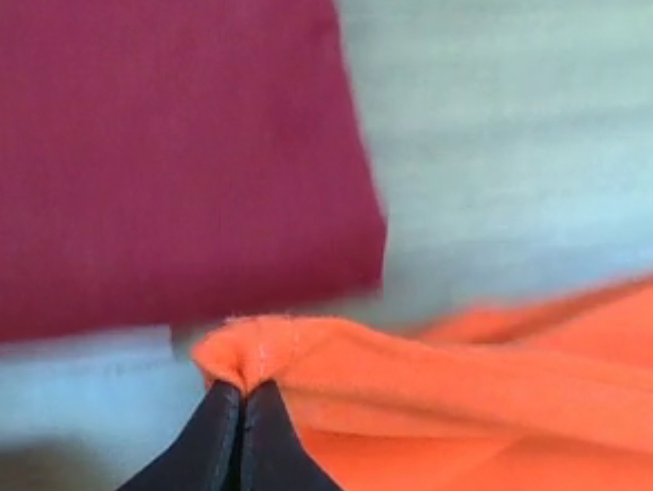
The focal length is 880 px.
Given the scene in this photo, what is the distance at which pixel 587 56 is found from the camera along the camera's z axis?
0.755 ft

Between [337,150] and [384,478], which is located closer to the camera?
[337,150]

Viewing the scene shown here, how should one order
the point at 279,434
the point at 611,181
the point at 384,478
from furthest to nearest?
the point at 611,181 > the point at 384,478 > the point at 279,434

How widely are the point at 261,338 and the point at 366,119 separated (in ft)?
0.30

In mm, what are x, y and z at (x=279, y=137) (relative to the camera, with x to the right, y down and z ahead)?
(-10, -22, 180)

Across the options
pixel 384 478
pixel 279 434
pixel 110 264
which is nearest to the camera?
pixel 279 434

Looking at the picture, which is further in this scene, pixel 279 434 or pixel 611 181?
pixel 611 181

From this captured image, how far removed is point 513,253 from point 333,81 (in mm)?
69

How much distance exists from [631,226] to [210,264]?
112 mm

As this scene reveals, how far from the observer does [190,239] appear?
17.4 cm

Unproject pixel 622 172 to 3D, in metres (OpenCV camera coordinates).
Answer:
(0.075, -0.018, 0.227)

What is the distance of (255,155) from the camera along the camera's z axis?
7.02 inches

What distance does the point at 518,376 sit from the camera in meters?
0.19

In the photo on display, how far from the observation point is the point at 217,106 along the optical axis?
0.18 m

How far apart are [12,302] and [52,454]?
5.9cm

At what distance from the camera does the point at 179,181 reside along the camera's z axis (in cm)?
17.4

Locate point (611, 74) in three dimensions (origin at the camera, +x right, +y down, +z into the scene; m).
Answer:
(0.073, -0.044, 0.230)

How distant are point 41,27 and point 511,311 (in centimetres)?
12.8

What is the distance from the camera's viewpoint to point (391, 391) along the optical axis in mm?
170

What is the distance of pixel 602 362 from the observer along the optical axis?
8.11 inches

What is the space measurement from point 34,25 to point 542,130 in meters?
0.13

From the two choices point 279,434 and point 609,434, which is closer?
point 279,434

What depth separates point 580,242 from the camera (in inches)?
8.80
